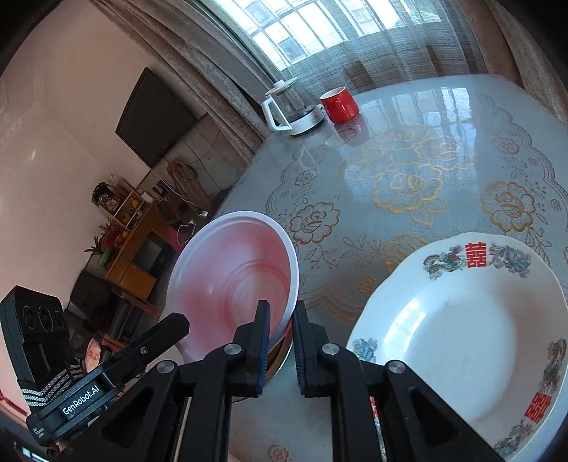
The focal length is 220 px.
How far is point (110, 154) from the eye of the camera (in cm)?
190.4

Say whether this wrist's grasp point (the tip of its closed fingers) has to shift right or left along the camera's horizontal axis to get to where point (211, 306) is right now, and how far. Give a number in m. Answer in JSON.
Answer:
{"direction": "left", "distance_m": 0.060}

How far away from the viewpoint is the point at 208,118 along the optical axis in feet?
4.081

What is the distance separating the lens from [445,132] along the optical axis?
0.273m

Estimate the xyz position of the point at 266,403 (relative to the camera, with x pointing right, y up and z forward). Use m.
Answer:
(-0.015, -0.174, 0.201)

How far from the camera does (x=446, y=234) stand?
19.5cm

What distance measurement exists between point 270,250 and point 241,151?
132.6 centimetres

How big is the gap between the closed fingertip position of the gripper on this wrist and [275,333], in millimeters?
17

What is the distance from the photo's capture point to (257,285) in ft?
0.590

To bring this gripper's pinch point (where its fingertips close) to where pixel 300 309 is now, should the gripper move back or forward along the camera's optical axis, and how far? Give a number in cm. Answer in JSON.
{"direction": "back", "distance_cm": 2.0}

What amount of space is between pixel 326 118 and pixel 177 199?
190.6 centimetres

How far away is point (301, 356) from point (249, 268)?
115 millimetres

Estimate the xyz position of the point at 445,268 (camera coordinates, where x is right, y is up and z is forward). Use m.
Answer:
(0.132, -0.016, 0.137)

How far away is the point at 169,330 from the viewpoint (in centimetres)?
13.0

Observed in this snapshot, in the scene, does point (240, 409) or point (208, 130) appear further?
point (208, 130)

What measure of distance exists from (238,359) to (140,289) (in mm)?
2845

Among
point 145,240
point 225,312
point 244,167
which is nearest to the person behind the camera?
point 225,312

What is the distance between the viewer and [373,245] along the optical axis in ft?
0.818

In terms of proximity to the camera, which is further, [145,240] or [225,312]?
[145,240]

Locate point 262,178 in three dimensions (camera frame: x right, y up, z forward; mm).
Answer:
(-47, 186, 559)

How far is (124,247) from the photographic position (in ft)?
7.161

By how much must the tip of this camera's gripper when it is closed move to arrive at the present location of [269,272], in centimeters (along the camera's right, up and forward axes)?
(-0.9, 1.7, 4.8)

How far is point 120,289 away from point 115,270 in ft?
0.765

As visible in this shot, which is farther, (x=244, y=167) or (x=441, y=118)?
(x=244, y=167)

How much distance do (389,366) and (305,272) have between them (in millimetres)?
223

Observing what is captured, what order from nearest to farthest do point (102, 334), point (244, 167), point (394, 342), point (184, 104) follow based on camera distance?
point (394, 342) < point (184, 104) < point (244, 167) < point (102, 334)

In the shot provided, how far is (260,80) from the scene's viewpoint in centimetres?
83.3
